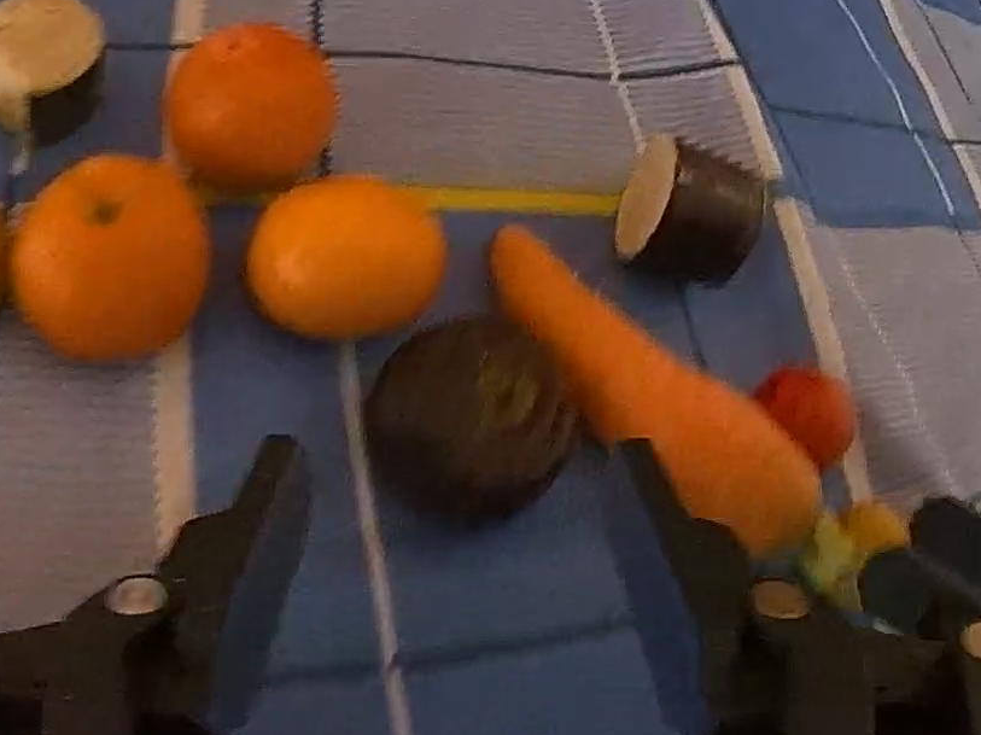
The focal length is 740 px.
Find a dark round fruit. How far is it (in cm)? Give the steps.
Pixel: (469, 416)
Edge pixels: (414, 503), (526, 334)
Span in the image = √((526 - 414)² + (503 - 334)²) = 203 px
Physical span ≈ 4.1 cm
Distance from the camera = focal length × physical span / span in the image = 740 × 4.1 / 203 = 14.9 cm
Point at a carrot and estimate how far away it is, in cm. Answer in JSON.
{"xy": [737, 471], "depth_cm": 14.8}
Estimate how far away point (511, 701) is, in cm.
13.1
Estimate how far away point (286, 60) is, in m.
0.156
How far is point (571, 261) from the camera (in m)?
0.191
